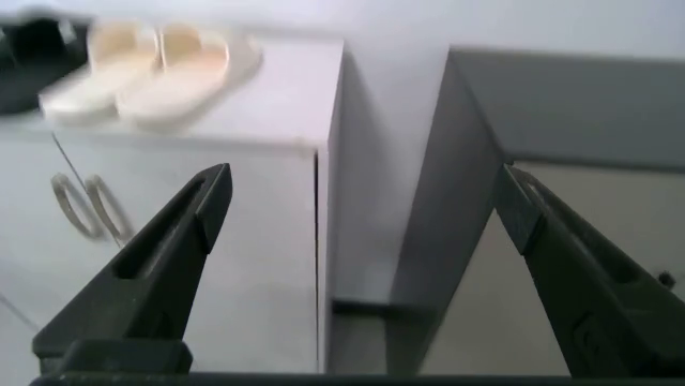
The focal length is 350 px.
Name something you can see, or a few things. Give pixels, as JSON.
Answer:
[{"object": "cream slippers", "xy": [150, 70]}]

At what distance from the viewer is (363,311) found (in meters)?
0.944

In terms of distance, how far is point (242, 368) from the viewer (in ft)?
2.151

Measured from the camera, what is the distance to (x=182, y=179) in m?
0.377

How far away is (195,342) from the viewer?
606 millimetres

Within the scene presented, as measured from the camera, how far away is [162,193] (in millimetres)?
392

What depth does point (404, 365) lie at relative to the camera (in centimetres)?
68.5

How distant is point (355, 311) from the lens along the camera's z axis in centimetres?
94.5
